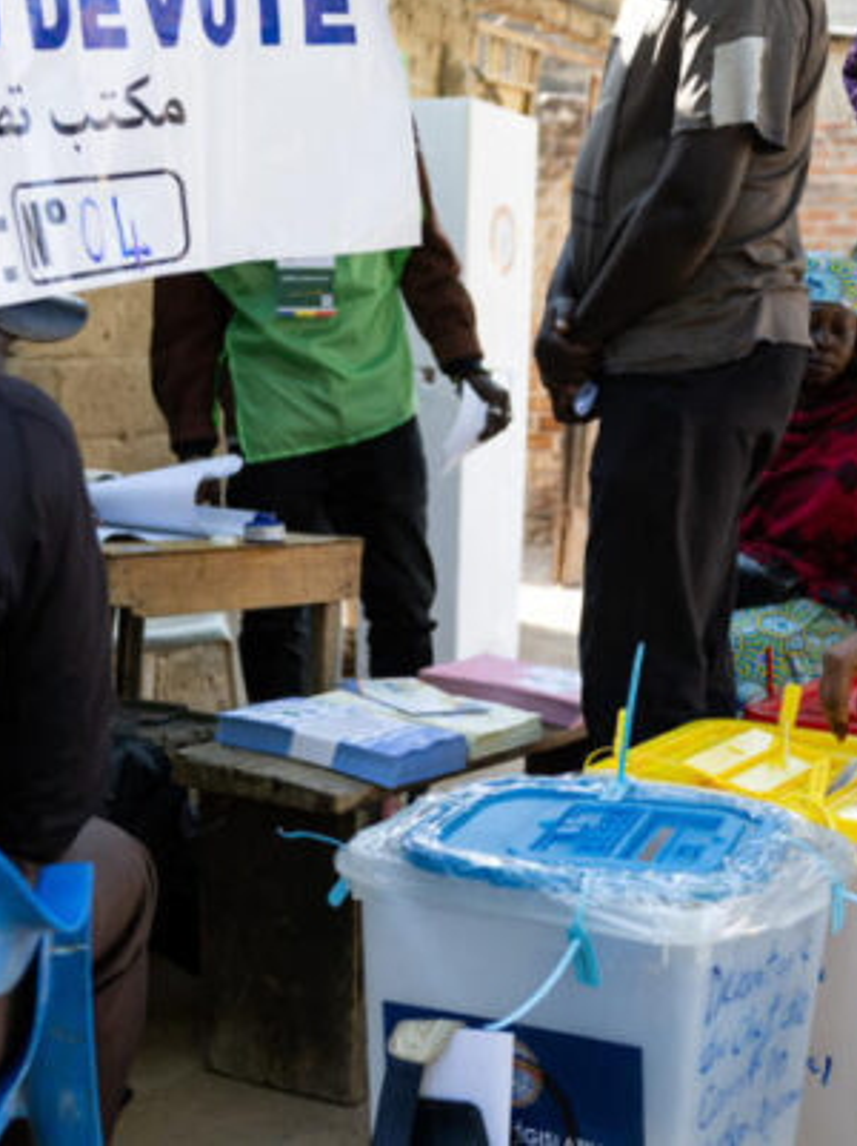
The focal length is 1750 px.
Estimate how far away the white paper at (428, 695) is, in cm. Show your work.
Opposite edges: (351, 689), (489, 707)
Real size ≈ 24.0 cm
Apparent size = √((489 - 351)² + (707 - 689)²) = 139 px
Distance = focal length · real size / apparent size = 1750 · 24.0 / 139 = 302.2 cm
